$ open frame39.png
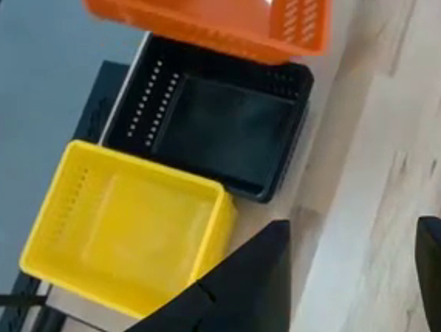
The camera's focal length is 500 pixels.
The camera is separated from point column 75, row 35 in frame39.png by 178.6 cm.
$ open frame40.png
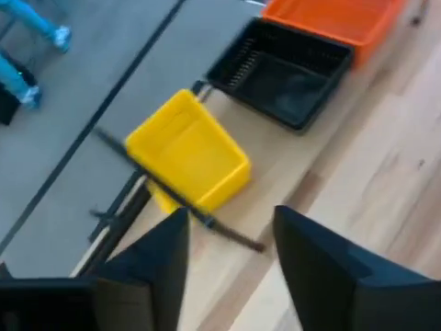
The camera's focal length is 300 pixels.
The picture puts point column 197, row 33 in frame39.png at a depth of 31.0 cm.
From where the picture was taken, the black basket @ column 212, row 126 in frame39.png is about 49.1 cm away.
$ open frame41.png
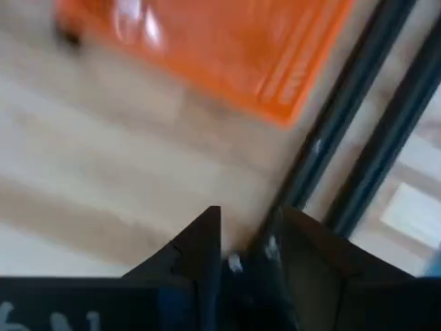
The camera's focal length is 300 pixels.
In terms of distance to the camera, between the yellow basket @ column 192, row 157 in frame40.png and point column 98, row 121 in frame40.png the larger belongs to point column 98, row 121 in frame40.png.
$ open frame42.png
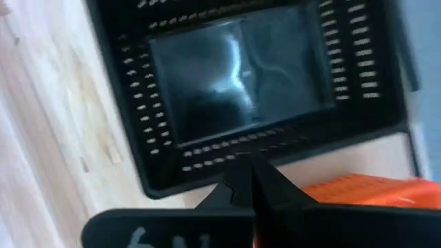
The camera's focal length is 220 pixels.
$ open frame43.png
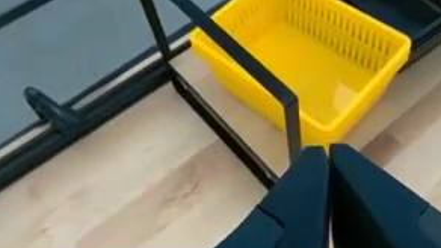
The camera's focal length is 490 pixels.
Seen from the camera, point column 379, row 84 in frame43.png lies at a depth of 37.1 cm.
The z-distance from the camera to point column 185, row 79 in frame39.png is 50.5 cm.
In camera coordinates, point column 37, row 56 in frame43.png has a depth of 181.2 cm.
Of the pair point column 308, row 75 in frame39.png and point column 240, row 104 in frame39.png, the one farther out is point column 240, row 104 in frame39.png.
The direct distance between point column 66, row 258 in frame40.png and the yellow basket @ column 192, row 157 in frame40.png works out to 151.3 cm.
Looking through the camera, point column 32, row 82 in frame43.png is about 175.1 cm away.
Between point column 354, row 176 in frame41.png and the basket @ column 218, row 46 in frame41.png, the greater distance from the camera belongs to point column 354, row 176 in frame41.png.
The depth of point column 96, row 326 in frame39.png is 52.3 cm.
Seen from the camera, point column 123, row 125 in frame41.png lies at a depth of 23.4 cm.
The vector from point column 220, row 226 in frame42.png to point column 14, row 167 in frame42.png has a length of 27.6 cm.
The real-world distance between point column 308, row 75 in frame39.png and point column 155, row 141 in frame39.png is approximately 17.3 cm.
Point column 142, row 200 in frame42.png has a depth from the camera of 23.1 cm.
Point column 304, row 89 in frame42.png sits 21.8 cm from the camera.
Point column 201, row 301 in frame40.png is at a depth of 41.0 cm.
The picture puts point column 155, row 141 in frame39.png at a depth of 49.8 cm.
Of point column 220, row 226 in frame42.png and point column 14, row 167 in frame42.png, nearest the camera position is point column 220, row 226 in frame42.png.
